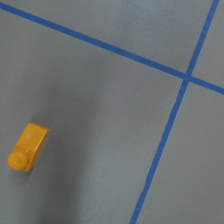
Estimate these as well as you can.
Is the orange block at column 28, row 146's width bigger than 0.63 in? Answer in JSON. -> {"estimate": true}
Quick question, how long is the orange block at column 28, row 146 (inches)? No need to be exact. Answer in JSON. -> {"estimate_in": 3}
